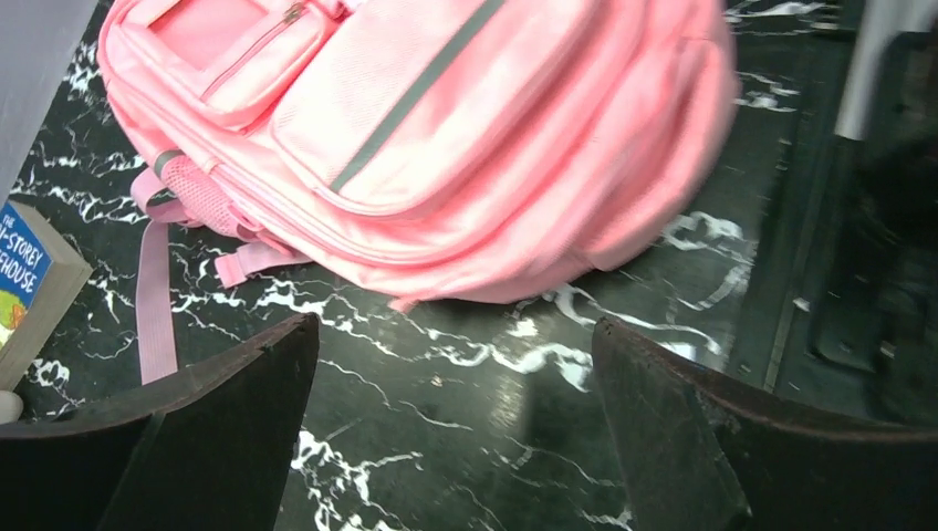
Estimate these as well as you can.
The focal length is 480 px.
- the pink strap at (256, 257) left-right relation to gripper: left
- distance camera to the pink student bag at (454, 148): 268 mm
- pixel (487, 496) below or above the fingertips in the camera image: below
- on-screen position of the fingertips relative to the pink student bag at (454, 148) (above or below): below
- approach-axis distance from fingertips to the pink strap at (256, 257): 166 mm
